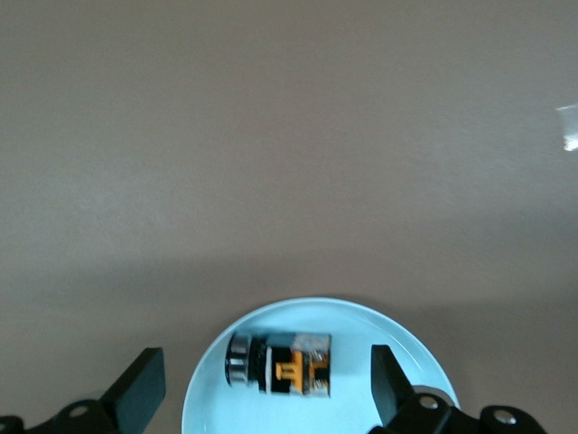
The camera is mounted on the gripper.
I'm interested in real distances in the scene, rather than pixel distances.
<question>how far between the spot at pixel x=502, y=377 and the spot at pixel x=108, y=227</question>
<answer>11.7 inches</answer>
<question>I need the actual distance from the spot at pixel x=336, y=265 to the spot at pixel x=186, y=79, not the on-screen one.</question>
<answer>6.8 inches</answer>
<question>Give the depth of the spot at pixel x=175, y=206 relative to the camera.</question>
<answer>10.0 inches</answer>
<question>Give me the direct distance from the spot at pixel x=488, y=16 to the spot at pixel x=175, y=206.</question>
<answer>9.9 inches</answer>
